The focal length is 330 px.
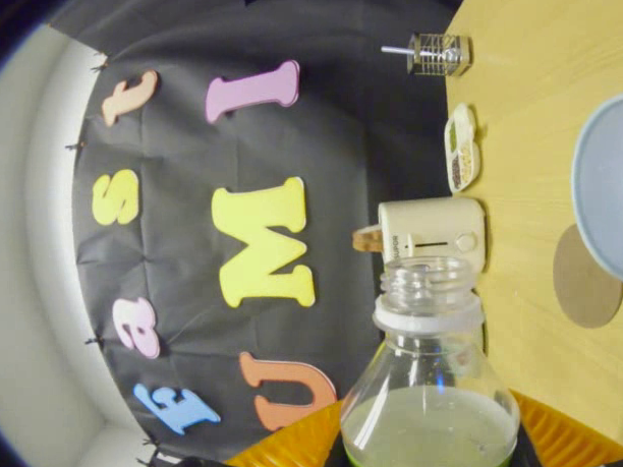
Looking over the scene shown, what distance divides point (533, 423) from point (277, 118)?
84.9 cm

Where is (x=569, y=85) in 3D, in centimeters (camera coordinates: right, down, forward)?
(21.0, -16.7, 19.8)

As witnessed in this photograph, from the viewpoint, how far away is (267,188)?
0.825 m

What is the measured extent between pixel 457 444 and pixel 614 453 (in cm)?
5.4

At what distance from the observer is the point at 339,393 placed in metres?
0.836

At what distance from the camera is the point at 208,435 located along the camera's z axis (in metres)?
1.003

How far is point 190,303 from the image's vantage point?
3.049 feet

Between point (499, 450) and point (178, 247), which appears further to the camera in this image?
point (178, 247)

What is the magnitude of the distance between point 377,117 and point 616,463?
2.622 feet

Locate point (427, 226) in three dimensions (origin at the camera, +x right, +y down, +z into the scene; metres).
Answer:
(0.156, -0.012, 0.426)

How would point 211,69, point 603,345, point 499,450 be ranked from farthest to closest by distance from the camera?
point 211,69 → point 603,345 → point 499,450

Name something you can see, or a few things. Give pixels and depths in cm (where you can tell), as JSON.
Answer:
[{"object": "cream toaster", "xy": [433, 231], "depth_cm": 42.4}, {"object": "small divided dish", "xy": [462, 148]}, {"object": "round brown coaster", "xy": [585, 280]}, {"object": "clear plastic bottle", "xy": [430, 419]}]

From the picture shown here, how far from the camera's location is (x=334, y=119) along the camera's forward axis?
2.486ft

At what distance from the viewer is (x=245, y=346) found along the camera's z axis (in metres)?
0.895

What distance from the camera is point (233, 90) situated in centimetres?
82.3

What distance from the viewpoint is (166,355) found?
3.253ft

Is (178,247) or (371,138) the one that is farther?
(178,247)
